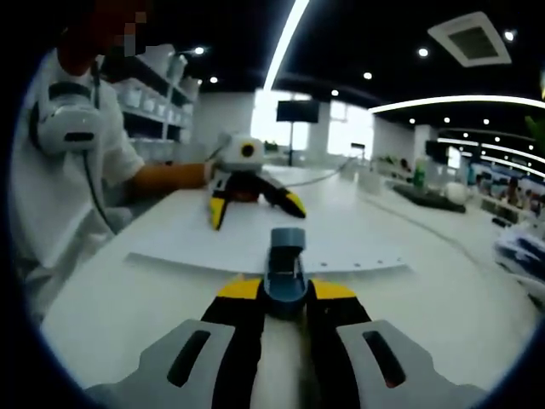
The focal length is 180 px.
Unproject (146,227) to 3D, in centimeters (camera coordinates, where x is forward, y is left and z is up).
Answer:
(19.1, 18.3, -3.9)

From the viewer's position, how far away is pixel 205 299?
10.6 cm

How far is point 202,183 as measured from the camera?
1.321ft

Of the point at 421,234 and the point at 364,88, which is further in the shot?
the point at 364,88

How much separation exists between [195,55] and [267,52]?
1.457 m

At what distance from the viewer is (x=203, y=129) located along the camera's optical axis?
3945 mm

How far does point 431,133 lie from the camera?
3610 mm

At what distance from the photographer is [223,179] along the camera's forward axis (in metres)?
0.285

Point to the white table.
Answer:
(443,299)

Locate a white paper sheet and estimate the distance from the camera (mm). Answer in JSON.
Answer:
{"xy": [247, 239], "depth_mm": 205}

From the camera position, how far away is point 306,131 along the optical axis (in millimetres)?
4356

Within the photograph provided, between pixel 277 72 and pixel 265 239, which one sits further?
pixel 277 72

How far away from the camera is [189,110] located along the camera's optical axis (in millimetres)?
2958

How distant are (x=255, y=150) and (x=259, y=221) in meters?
0.120

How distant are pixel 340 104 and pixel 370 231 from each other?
199.39 inches

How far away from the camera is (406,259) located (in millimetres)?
167

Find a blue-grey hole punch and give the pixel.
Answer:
[286,271]

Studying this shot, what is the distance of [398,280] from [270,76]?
423.6 cm

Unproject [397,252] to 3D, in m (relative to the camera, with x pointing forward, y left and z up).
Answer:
(0.184, -0.141, -0.066)

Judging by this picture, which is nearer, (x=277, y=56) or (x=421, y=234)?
(x=421, y=234)
